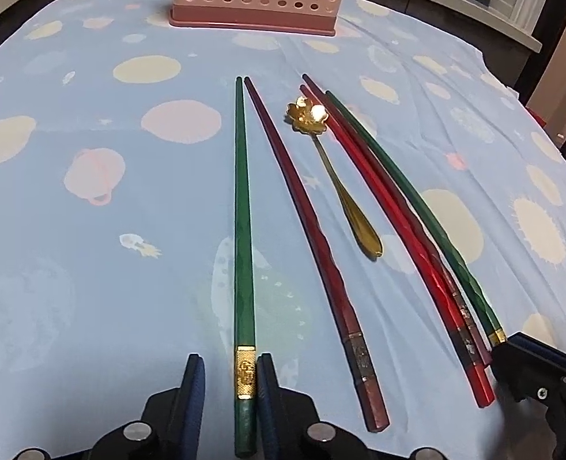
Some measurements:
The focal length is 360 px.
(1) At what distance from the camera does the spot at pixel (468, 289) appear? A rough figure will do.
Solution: 17 centimetres
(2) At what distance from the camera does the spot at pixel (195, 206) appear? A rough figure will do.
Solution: 16 centimetres
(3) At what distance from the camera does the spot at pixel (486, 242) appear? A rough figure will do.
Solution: 20 centimetres
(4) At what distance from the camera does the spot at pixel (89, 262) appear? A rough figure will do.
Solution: 13 centimetres
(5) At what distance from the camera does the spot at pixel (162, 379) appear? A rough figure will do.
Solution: 11 centimetres
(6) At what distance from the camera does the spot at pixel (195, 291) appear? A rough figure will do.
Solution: 14 centimetres
